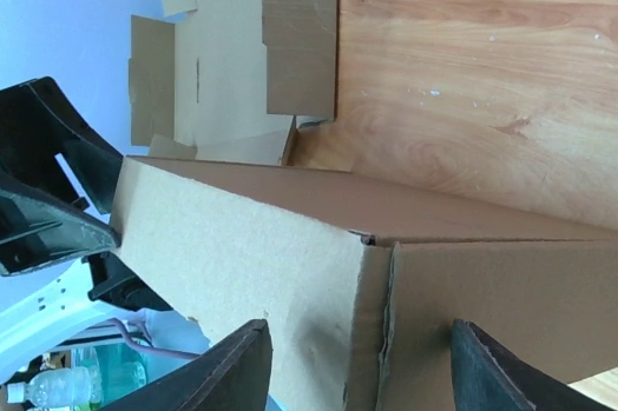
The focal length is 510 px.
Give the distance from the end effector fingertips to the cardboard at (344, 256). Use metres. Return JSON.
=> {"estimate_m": 0.027}
